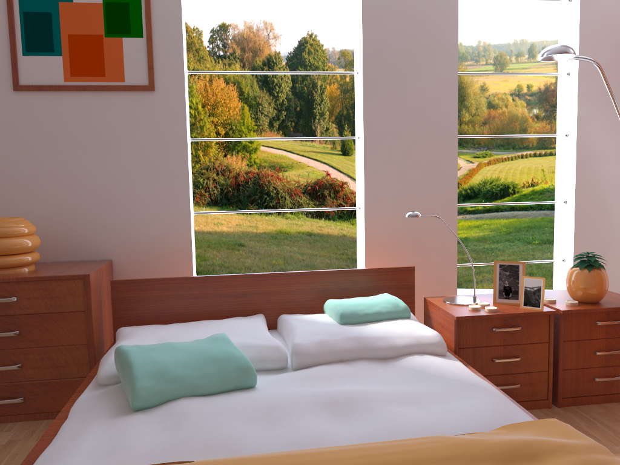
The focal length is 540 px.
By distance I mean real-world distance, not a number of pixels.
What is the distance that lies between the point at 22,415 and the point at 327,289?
1.42m

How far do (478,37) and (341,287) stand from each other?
3181mm

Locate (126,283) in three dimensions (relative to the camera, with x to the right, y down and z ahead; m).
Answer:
(-0.83, 0.23, 2.43)

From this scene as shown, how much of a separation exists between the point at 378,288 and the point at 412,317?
0.33 meters

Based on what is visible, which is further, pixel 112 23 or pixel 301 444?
pixel 112 23

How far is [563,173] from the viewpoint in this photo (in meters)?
3.06

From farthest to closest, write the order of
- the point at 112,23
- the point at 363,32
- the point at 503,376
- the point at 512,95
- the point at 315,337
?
1. the point at 512,95
2. the point at 363,32
3. the point at 112,23
4. the point at 503,376
5. the point at 315,337

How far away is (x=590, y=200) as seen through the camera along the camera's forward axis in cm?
299

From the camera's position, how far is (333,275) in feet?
8.41

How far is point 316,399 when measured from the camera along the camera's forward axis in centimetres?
165

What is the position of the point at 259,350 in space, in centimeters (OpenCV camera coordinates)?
(-19, 44, 200)

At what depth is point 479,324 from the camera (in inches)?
87.1

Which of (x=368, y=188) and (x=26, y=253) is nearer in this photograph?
(x=26, y=253)

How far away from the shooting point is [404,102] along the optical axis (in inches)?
110

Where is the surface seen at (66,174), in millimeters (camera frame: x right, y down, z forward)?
(-1174, -279, 2592)

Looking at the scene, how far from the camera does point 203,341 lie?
191cm

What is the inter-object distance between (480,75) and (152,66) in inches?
124

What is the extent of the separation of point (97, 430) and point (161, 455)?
23cm

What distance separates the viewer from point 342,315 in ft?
7.23

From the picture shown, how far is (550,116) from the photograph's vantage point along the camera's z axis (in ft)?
15.3

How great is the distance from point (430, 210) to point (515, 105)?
94.0 inches

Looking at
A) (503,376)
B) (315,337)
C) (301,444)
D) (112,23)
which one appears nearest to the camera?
(301,444)

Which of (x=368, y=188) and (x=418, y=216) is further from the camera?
(x=368, y=188)
